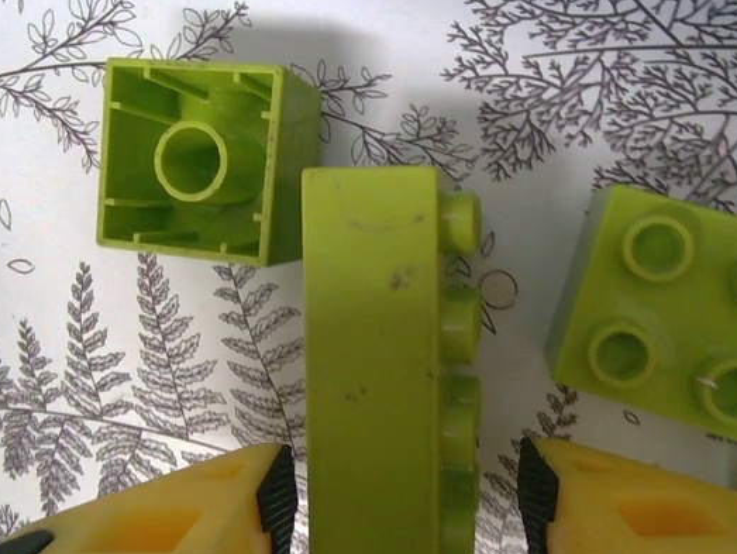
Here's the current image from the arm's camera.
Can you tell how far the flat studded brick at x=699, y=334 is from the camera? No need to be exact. Approximately 77 millimeters
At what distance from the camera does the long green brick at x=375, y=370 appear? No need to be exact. Approximately 78 millimeters
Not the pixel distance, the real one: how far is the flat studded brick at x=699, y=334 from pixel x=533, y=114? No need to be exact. Approximately 47 millimeters
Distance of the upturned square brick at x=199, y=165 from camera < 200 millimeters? Yep
